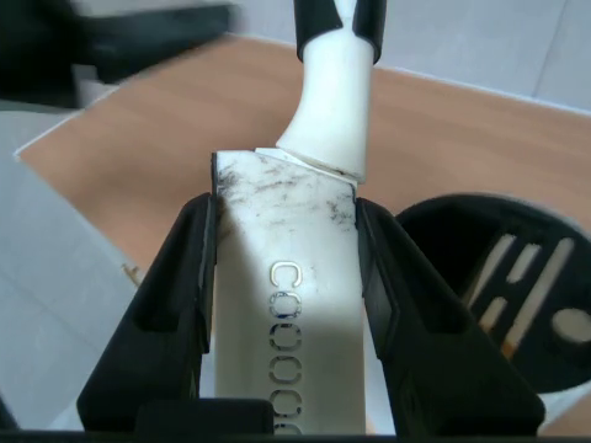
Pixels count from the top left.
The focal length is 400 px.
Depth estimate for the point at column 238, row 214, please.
approximately 12.7 centimetres
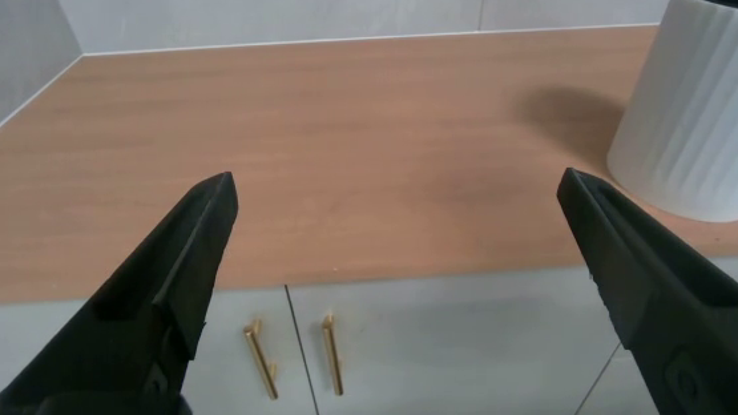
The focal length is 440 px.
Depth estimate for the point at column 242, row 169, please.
approximately 51.8 centimetres
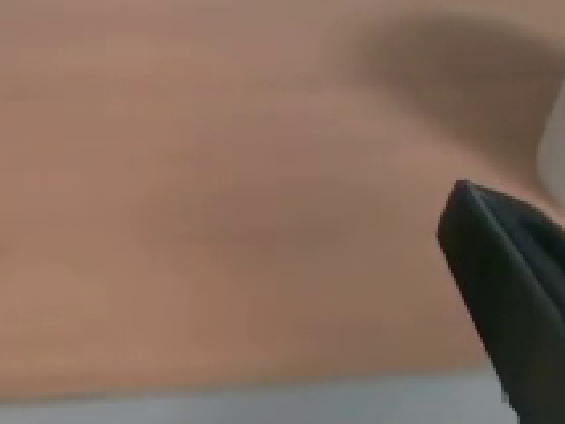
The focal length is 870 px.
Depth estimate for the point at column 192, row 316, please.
approximately 41.7 centimetres
